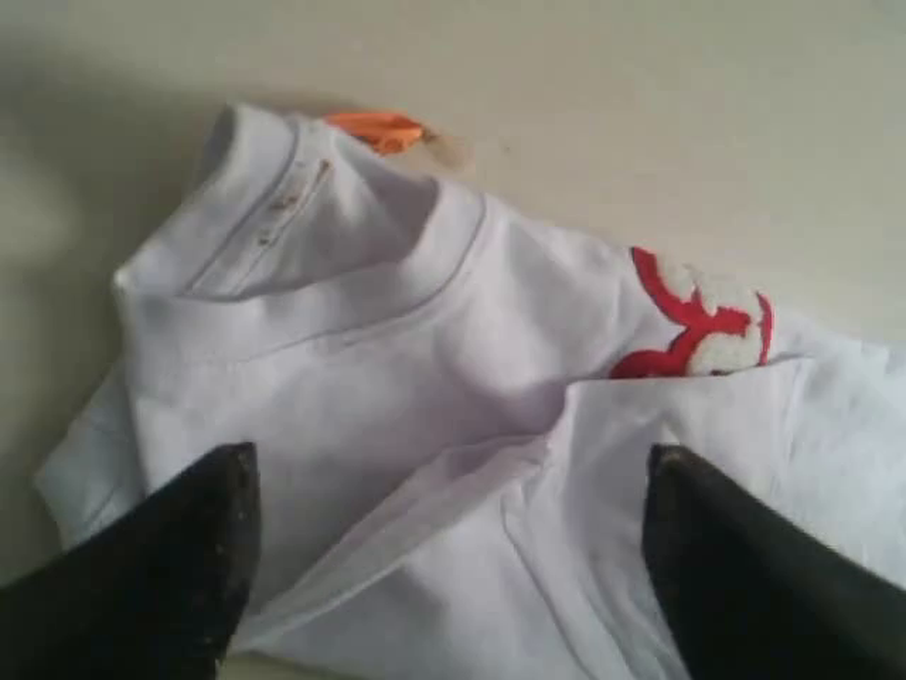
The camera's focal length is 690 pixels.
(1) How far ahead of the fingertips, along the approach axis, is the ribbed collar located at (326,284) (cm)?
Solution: The ribbed collar located at (326,284): 10.6 centimeters.
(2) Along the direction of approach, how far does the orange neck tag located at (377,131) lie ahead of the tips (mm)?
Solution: 140 millimeters from the fingertips.
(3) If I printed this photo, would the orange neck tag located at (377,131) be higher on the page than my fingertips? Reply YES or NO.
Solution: YES.
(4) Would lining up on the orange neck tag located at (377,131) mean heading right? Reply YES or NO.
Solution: NO.
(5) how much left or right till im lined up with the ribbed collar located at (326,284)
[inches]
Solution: 1.6 inches to the left to line up with the ribbed collar located at (326,284).
